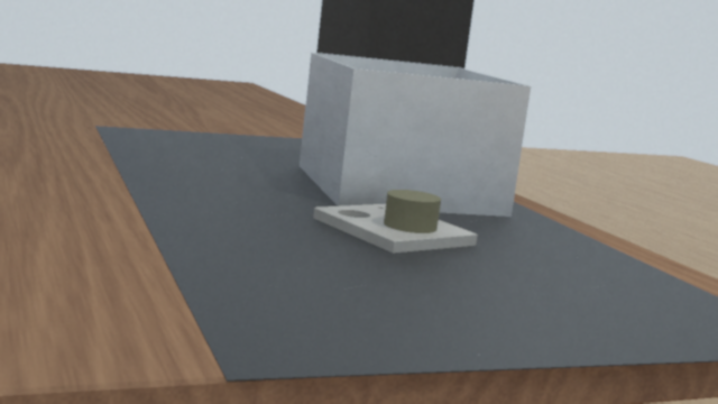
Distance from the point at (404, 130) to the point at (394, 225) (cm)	12
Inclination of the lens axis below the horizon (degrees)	12
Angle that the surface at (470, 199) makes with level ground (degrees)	90
